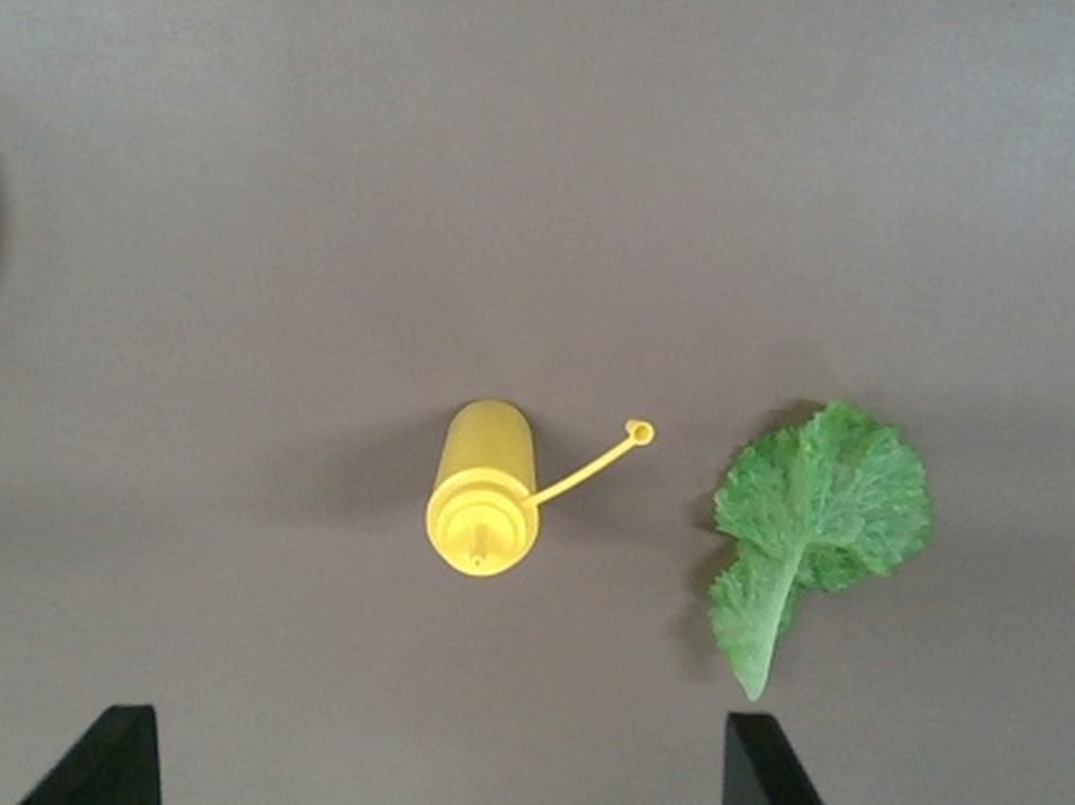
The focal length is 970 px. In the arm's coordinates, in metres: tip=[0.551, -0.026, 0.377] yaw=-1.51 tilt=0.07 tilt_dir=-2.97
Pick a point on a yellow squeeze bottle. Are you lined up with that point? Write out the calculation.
Yellow squeeze bottle: pixel (481, 491)
Spot straight below the gripper: (481, 365)
Offset right in the image ≈ 0.001 m
Offset up in the image ≈ -0.029 m
Image right, in the arm's axes = (cos(yaw), sin(yaw)) = (cos(-1.51), sin(-1.51)) = (0.061, -0.998)
Image up, in the arm's axes = (-sin(yaw), cos(yaw)) = (0.998, 0.061)
Move = offset right × image right + offset up × image up = 0.001 × (0.061, -0.998) + (-0.029) × (0.998, 0.061) = (-0.029, -0.003) m
Target = tip + move = (0.551, -0.026) + (-0.029, -0.003) = (0.522, -0.029) m
Distance to move = √((-0.029)² + (-0.003)²) = 0.029 m
Lined up (within 0.02 m)? 0.029 ≥ 0.02, so no
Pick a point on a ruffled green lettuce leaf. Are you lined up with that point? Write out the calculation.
Ruffled green lettuce leaf: pixel (821, 511)
Spot straight below the gripper: (481, 365)
Offset right in the image ≈ 0.187 m
Offset up in the image ≈ -0.082 m
Image right, in the arm's axes = (cos(yaw), sin(yaw)) = (cos(-1.51), sin(-1.51)) = (0.061, -0.998)
Image up, in the arm's axes = (-sin(yaw), cos(yaw)) = (0.998, 0.061)
Move = offset right × image right + offset up × image up = 0.187 × (0.061, -0.998) + (-0.082) × (0.998, 0.061) = (-0.070, -0.192) m
Target = tip + move = (0.551, -0.026) + (-0.070, -0.192) = (0.481, -0.218) m
Distance to move = √((-0.070)² + (-0.192)²) = 0.204 m
Lined up (within 0.02 m)? 0.204 ≥ 0.02, so no
